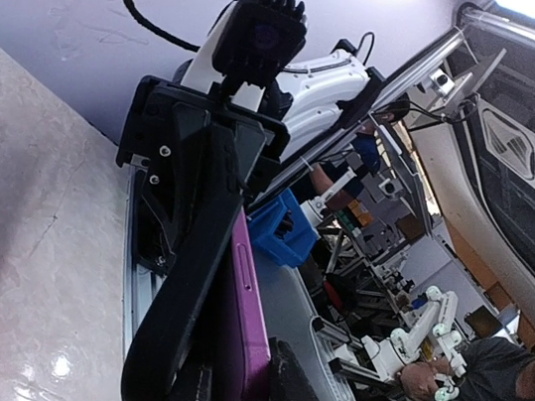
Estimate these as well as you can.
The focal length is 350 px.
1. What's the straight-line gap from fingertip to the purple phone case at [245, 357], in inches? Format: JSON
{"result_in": 0.7}
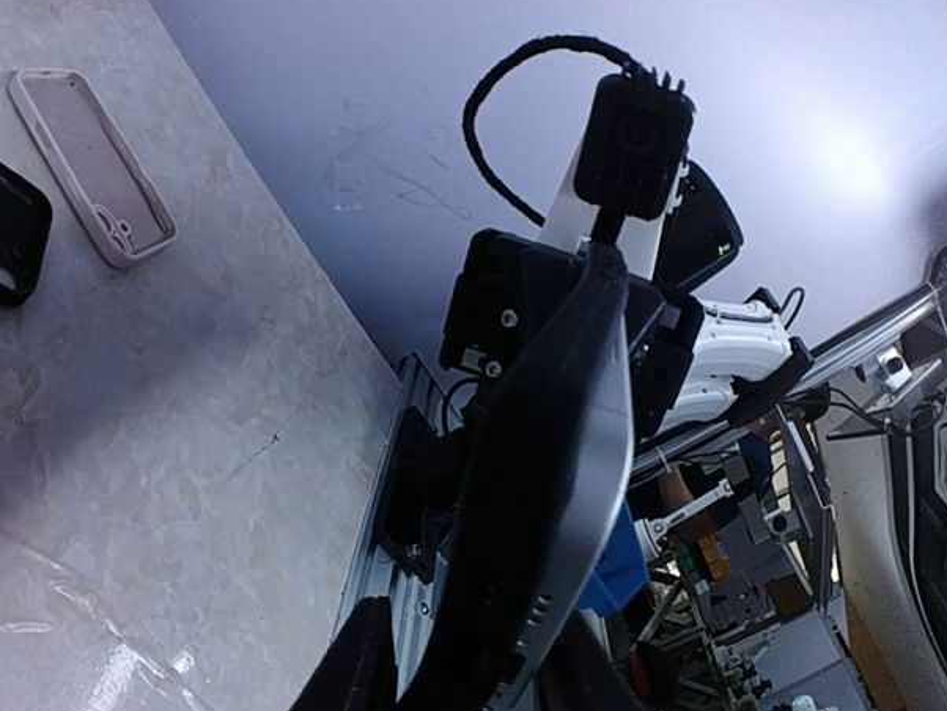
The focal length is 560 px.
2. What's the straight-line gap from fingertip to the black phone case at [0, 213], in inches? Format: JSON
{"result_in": 10.9}
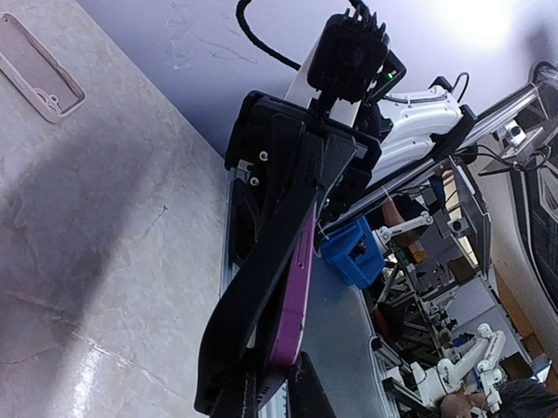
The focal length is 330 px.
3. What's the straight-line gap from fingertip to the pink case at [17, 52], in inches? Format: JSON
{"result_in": 14.0}
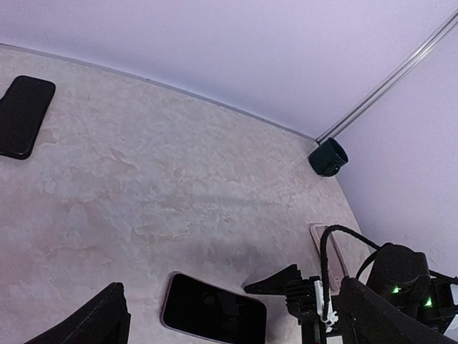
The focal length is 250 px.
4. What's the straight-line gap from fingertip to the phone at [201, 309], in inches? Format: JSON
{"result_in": 8.5}
